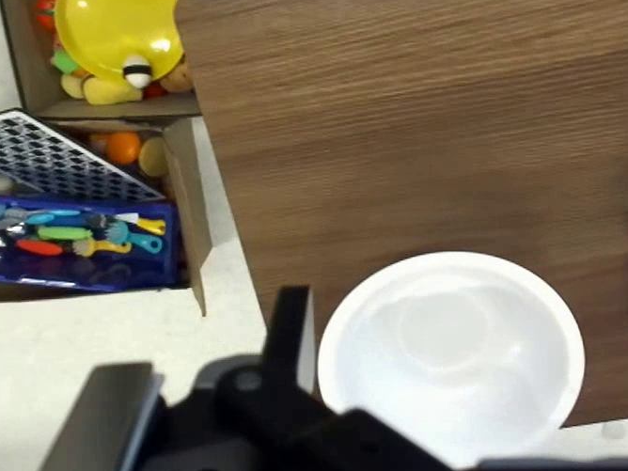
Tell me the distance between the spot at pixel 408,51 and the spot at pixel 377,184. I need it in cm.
11
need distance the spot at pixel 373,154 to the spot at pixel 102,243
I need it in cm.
80
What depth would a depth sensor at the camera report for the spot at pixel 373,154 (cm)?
56
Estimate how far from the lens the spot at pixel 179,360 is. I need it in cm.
155
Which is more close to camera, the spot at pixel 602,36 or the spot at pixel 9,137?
spot at pixel 602,36
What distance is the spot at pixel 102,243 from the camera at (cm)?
124
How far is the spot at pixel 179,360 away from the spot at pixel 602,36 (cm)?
124
